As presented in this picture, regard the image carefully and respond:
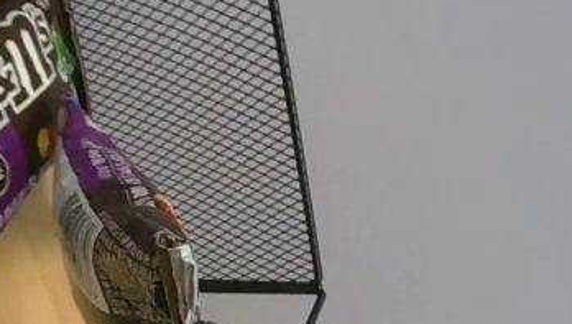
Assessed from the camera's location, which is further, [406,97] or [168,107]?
[406,97]

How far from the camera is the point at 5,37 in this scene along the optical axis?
19.5 cm

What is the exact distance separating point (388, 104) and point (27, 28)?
0.269 meters

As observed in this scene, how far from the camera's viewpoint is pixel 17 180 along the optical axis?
0.192 meters

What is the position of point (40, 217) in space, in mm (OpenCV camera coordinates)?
(-83, 19, 233)

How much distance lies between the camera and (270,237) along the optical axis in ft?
0.895

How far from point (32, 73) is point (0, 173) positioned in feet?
0.113

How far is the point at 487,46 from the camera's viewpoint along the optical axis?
43.3cm

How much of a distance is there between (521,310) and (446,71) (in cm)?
14.5

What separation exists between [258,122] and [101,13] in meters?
0.066

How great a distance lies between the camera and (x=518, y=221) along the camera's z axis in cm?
39.1

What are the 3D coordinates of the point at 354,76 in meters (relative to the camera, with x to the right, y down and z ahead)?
(0.040, -0.052, 0.452)

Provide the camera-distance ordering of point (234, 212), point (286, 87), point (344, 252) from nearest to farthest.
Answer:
point (286, 87) → point (234, 212) → point (344, 252)

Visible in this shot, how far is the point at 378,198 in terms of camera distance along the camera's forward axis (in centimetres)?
41.8

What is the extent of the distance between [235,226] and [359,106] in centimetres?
19.0

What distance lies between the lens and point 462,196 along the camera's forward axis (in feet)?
1.328

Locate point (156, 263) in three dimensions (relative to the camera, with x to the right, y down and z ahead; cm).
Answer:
(-2.5, 2.0, 13.5)

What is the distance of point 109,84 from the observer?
25.7 cm

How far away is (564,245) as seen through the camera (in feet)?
1.245

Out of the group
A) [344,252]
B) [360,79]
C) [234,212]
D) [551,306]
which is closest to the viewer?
[234,212]

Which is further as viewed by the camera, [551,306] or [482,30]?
[482,30]

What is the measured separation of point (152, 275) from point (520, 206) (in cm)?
29.8

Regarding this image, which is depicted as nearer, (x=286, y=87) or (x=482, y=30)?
(x=286, y=87)
